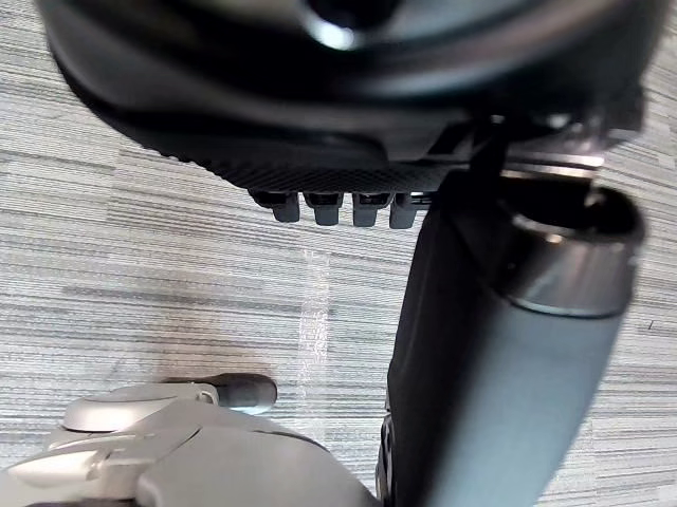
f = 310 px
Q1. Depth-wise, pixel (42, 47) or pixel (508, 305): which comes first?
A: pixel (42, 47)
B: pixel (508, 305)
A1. B

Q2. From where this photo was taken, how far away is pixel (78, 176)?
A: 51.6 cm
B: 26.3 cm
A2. A

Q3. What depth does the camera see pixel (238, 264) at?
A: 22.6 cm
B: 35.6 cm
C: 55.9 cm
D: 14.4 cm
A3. C

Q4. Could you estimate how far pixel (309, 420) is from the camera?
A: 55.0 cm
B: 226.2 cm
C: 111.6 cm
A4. A

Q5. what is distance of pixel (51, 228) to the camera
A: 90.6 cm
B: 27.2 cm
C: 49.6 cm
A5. C

